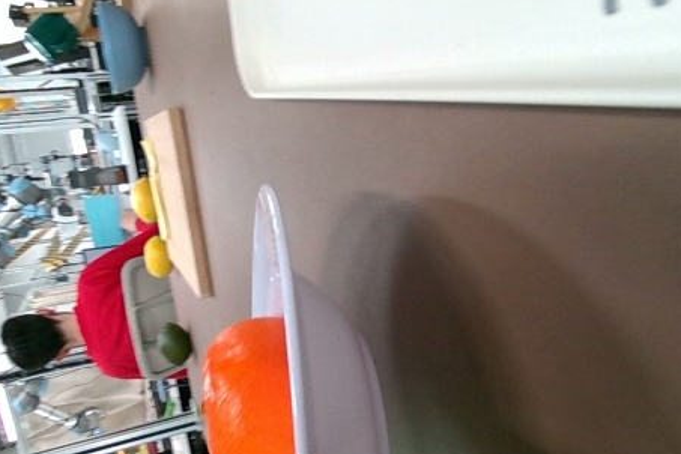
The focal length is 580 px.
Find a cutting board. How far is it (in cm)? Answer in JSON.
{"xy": [163, 128], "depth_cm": 77.5}
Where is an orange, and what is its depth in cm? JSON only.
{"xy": [247, 397], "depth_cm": 18.6}
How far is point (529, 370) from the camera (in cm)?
18.0
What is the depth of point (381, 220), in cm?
25.5
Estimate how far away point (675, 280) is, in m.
0.13
